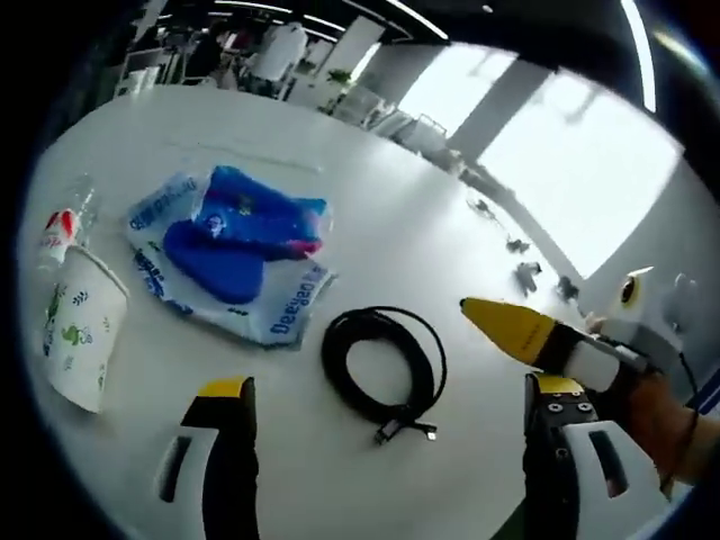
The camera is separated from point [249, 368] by 14 centimeters.
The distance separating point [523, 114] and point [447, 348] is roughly 290 centimeters.
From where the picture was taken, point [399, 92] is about 353 centimeters away.
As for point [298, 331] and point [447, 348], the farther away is point [447, 348].
